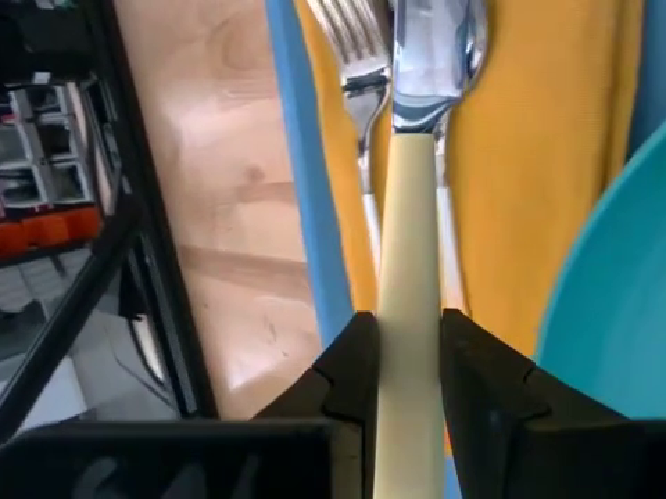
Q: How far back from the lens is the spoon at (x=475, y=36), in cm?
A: 13.1 cm
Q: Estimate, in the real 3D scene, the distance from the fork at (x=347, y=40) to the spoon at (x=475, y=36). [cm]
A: 5.4 cm
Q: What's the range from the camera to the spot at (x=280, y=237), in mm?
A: 273 mm
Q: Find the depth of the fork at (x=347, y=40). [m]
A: 0.168 m
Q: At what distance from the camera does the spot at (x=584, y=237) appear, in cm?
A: 10.6 cm
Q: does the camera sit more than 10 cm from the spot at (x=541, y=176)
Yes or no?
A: yes
